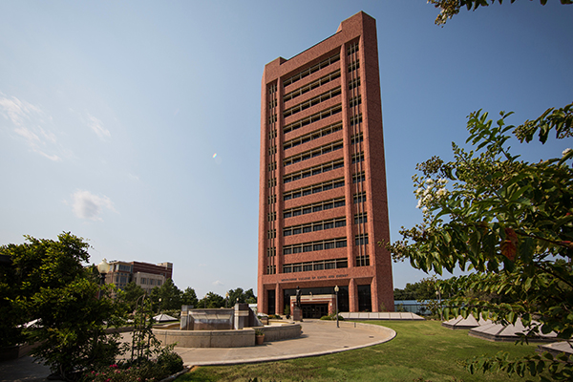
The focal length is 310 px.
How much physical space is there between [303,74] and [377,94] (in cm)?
1649

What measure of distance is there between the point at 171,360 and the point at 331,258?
132 ft

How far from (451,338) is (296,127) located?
48.8 m

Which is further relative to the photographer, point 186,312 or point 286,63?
point 286,63

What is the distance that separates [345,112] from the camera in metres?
53.7

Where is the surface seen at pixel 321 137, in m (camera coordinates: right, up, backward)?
(6.30, 9.76, -56.56)

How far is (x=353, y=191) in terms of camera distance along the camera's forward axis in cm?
5028

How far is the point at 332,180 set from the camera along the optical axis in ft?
175

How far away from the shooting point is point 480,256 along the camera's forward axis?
10.6 feet

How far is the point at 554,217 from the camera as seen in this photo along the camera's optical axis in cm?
283

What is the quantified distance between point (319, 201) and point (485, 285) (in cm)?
4964

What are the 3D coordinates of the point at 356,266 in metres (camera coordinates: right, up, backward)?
(10.52, -11.38, -46.88)

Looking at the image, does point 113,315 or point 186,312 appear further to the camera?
point 186,312

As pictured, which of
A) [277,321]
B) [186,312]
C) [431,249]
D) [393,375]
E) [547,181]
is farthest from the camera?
[277,321]

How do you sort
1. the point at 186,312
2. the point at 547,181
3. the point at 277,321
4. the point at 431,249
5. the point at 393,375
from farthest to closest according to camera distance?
1. the point at 277,321
2. the point at 186,312
3. the point at 393,375
4. the point at 431,249
5. the point at 547,181

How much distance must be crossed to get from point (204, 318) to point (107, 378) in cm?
1116

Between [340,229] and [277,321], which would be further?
[340,229]

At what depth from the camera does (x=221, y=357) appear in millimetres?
14109

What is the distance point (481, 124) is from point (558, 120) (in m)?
0.65

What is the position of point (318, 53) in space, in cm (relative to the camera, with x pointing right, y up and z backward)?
(612, 2641, -5988)

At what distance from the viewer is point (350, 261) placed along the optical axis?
4725 centimetres

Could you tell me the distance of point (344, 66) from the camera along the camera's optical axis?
55.8m

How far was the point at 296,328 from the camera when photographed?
21266 mm
